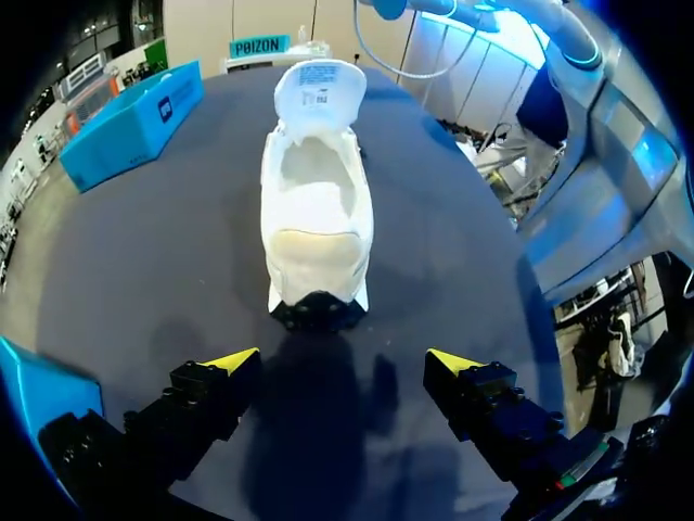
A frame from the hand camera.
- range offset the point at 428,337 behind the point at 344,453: 6 cm
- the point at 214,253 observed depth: 23 cm
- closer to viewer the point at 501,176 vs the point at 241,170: the point at 241,170
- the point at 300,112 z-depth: 17 cm
